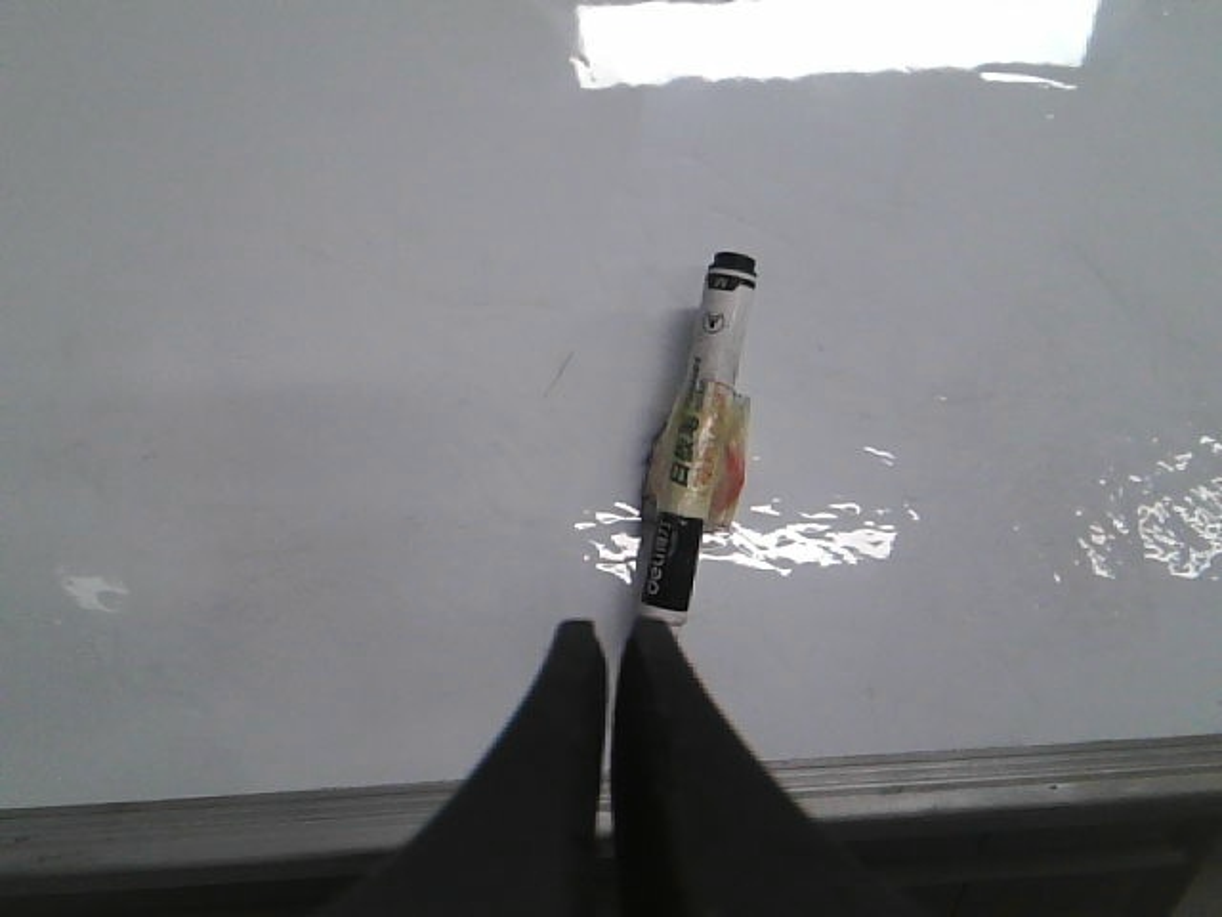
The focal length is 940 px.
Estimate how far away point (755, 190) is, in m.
0.309
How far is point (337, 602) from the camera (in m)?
0.288
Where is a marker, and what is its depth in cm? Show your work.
Position in the image: (697, 467)
Opposite edges: (664, 429), (744, 449)
Apparent size = √((744 - 664)² + (449 - 429)²) = 82 px
Real size ≈ 2.6 cm
Depth = focal length × real size / apparent size = 940 × 2.6 / 82 = 29.8 cm
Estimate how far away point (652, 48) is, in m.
0.309
